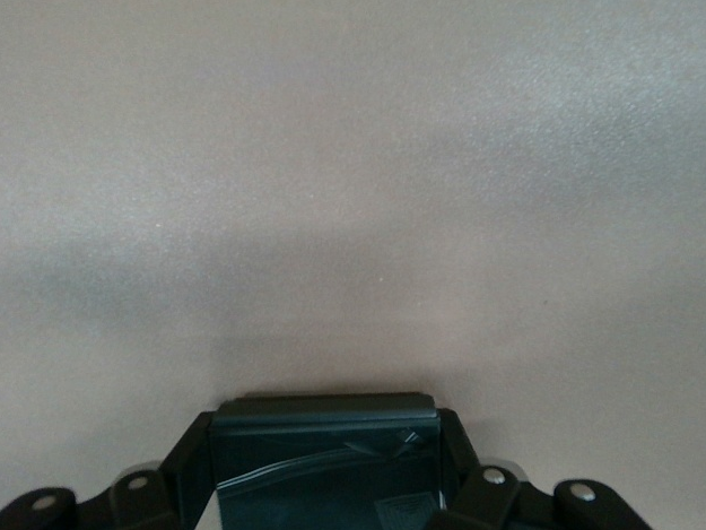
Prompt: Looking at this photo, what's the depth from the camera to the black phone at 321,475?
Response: 13 centimeters.

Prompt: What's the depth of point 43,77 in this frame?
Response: 14 centimeters.

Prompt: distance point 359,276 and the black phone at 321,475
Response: 6 centimeters.

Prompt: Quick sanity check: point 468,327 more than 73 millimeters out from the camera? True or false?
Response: True.

